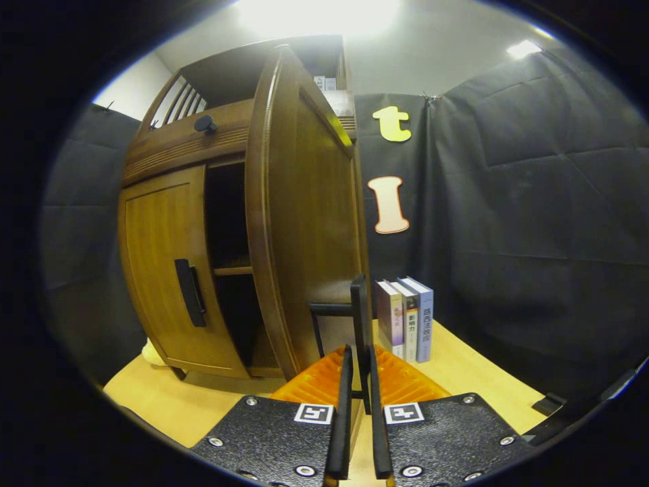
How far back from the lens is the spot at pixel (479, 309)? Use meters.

Roughly 0.627 m.

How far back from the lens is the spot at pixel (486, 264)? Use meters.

Roughly 0.619 m.

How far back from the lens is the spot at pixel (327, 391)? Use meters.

Roughly 0.081 m.

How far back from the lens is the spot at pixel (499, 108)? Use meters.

Roughly 0.465 m.

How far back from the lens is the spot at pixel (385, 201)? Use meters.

Roughly 0.986 m.

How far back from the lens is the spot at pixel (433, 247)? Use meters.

Roughly 0.941 m.

